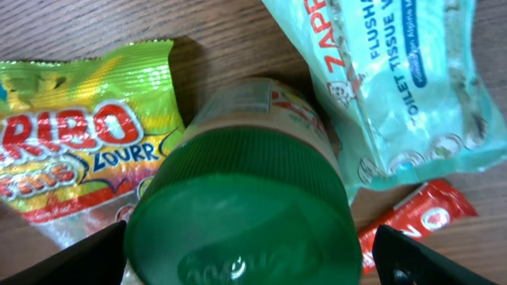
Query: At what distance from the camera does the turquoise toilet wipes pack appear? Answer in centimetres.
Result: About 9.2 cm.
